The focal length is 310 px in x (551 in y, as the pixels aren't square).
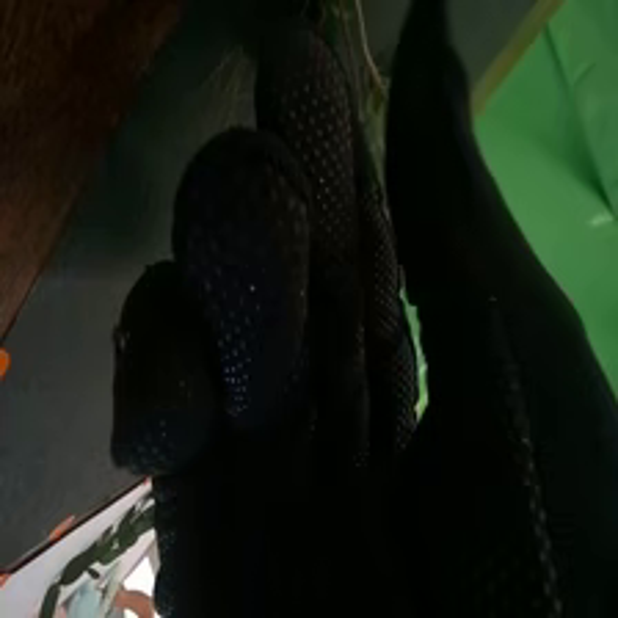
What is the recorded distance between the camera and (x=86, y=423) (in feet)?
0.509

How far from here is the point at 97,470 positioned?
19.2 centimetres

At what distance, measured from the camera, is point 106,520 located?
24.9 centimetres

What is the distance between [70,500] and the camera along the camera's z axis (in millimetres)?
189

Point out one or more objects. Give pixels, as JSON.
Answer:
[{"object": "thin stem", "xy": [365, 45]}]
